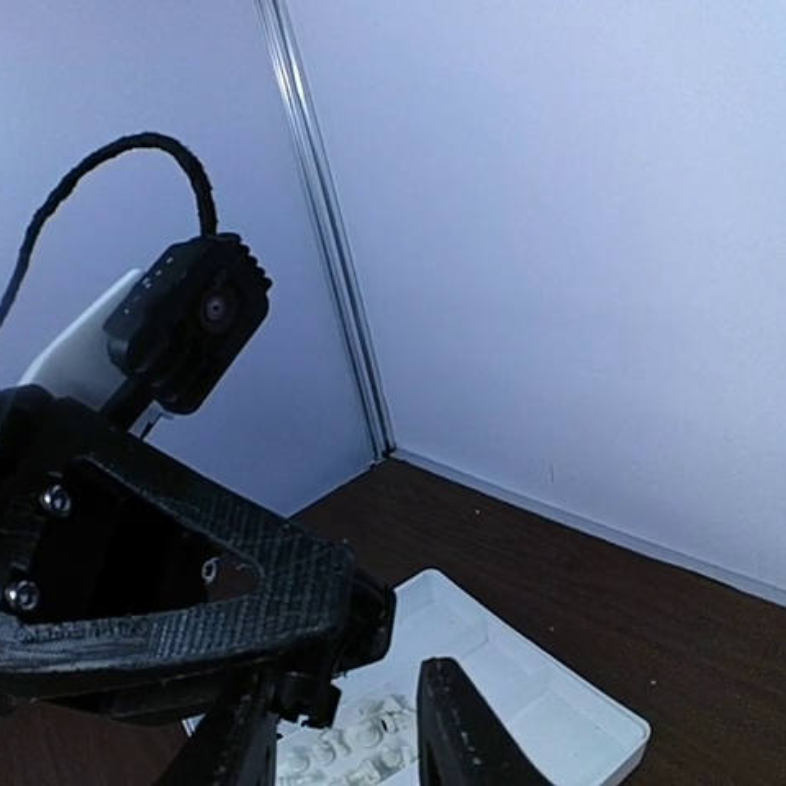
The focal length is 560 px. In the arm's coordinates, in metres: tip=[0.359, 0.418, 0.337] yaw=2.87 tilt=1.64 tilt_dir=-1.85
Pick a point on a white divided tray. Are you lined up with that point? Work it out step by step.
White divided tray: at (577, 732)
Going straight down, the gripper lands at: (348, 686)
Offset right in the image ≈ 0.108 m
Offset up in the image ≈ 0.165 m (measured parallel to the ground, though from here the point appears below the landing spot)
Image right, in the arm's axes = (cos(yaw), sin(yaw)) = (cos(2.87), sin(2.87)) = (-0.963, 0.268)
Image up, in the arm's axes = (-sin(yaw), cos(yaw)) = (-0.268, -0.963)
Move = offset right × image right + offset up × image up = 0.108 × (-0.963, 0.268) + 0.165 × (-0.268, -0.963) = (-0.148, -0.130) m
Target = tip + move = (0.359, 0.418) + (-0.148, -0.130) = (0.211, 0.288) m
Length of the move = √((-0.148)² + (-0.130)²) = 0.197 m
Lined up (within 0.02 m)? 0.197 ≥ 0.02, so no
